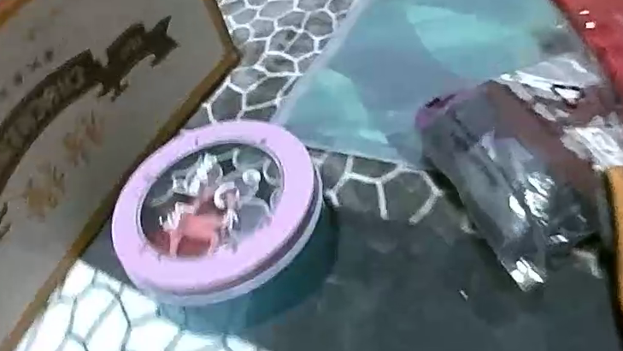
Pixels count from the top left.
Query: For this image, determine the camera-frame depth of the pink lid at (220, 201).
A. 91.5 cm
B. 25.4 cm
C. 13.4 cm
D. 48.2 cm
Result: B
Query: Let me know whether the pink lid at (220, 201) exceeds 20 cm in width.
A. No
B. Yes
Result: A
